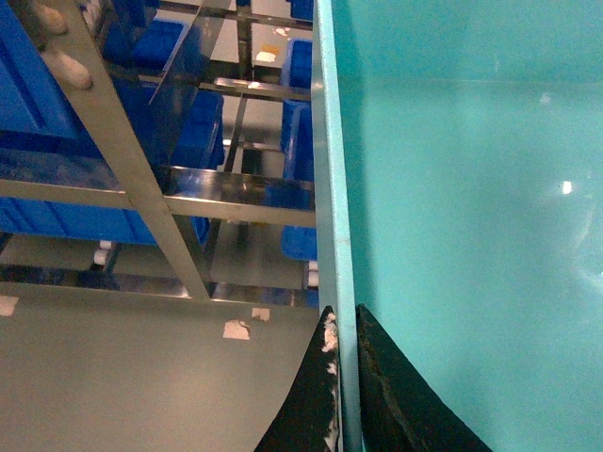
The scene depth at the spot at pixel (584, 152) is 21.8 centimetres.
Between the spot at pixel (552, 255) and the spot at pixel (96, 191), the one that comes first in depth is the spot at pixel (552, 255).
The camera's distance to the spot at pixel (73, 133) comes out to 38.9 centimetres.
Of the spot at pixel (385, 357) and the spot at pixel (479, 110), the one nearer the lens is the spot at pixel (385, 357).
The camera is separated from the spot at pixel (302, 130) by 84.5 centimetres.
